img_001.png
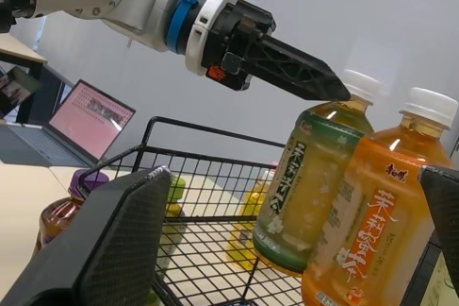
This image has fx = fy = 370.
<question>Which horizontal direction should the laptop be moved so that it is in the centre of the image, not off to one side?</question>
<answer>right</answer>
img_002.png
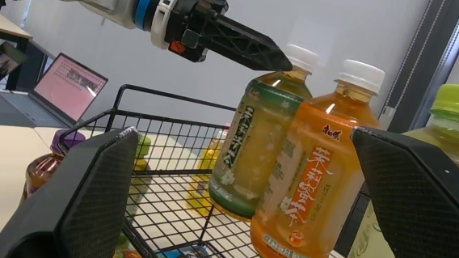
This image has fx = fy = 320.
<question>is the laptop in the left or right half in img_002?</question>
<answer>left</answer>
